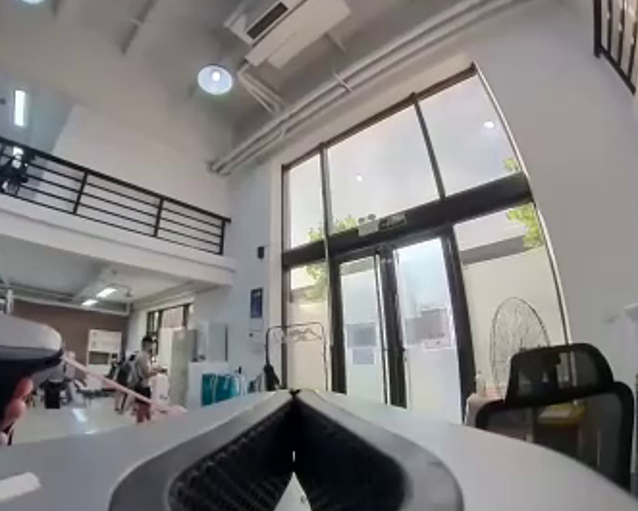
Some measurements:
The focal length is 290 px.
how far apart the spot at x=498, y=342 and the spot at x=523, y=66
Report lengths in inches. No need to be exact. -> roughly 116 inches
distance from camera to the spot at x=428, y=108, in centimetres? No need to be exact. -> roughly 361 centimetres
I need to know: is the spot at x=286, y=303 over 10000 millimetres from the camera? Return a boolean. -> false
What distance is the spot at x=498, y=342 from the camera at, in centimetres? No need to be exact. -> roughly 247 centimetres
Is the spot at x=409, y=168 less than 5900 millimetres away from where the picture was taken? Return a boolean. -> true
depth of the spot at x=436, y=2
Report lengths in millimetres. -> roughly 3226 millimetres
